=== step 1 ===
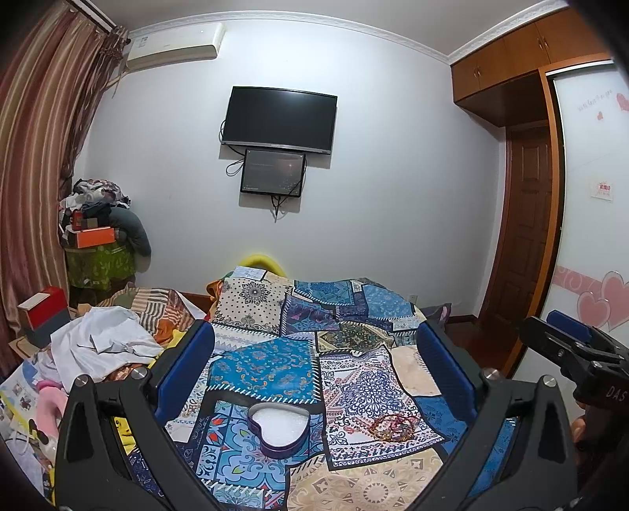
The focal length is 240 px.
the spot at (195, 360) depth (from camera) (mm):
87
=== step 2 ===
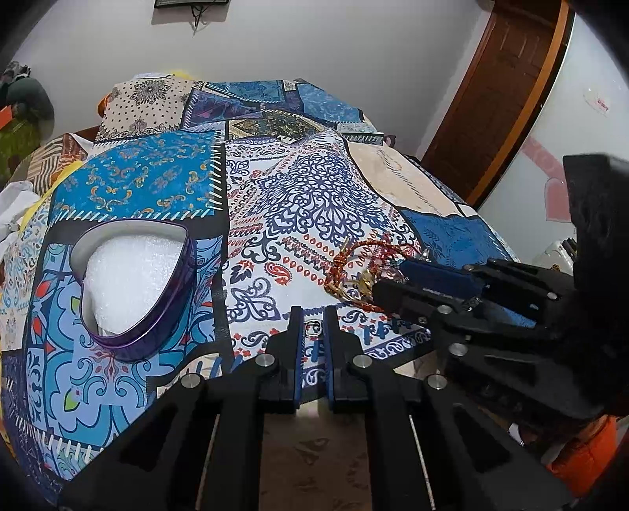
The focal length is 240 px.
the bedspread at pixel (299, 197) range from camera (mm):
186
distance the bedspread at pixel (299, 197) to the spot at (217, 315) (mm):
110
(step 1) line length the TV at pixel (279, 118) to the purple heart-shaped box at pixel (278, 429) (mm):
1603
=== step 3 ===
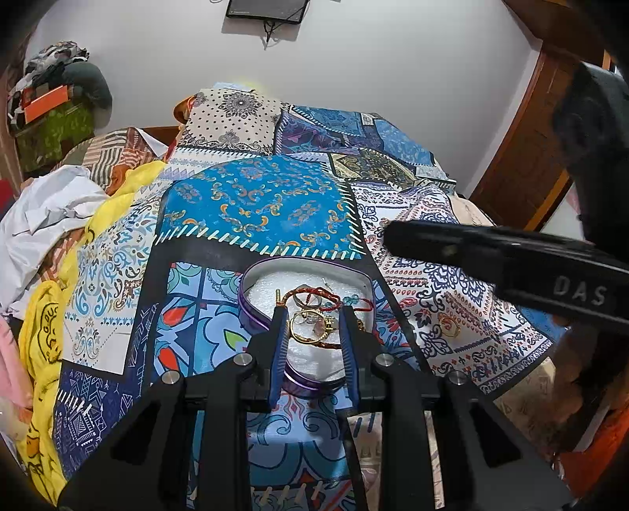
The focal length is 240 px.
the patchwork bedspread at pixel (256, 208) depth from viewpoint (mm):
257
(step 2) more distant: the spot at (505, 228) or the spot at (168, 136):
spot at (505, 228)
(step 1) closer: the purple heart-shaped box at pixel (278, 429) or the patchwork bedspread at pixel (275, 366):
purple heart-shaped box
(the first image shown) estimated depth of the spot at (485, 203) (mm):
1804
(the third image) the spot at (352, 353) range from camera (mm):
85
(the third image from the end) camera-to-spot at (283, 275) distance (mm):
1678
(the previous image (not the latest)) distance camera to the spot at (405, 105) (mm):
1587
